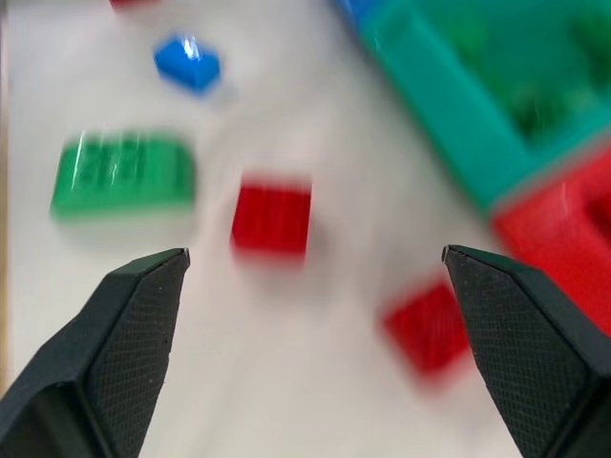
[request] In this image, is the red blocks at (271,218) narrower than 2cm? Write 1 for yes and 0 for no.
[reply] 0
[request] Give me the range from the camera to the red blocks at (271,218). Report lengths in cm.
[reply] About 16.2cm from the camera.
